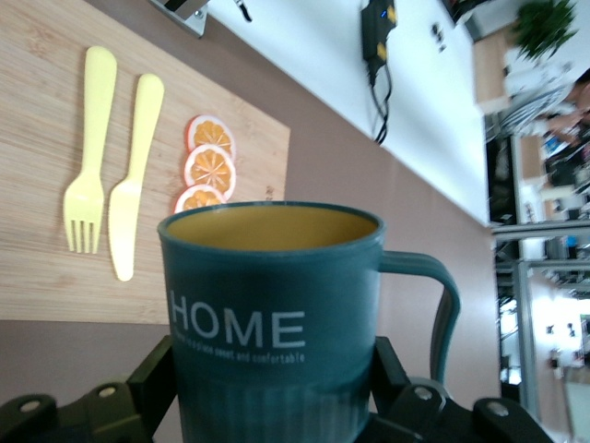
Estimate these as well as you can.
Estimate the true distance between the cup located at (x=277, y=314) and pixel (x=89, y=35). Tell me briefly.
It's about 291 mm.
Looking at this photo, what's the depth of the cup located at (x=277, y=314)? Tell me briefly.
The depth is 98 mm.
What's the range from the camera to pixel (x=387, y=423)? Tell me briefly.
About 89 mm.
dist pixel (x=398, y=329) to pixel (x=387, y=423)? Tell me briefly.
My estimate is 599 mm.
Could you figure out which of pixel (x=170, y=204) and pixel (x=398, y=329) is farther away? Tell me briefly.
It's pixel (x=398, y=329).
depth from camera for pixel (x=59, y=136)
Tell me briefly.
Roughly 253 mm.
distance from camera to pixel (x=113, y=371)? Tell me briefly.
Roughly 280 mm.
Pixel (x=39, y=206) — depth? Tell me briefly.
Its depth is about 240 mm.
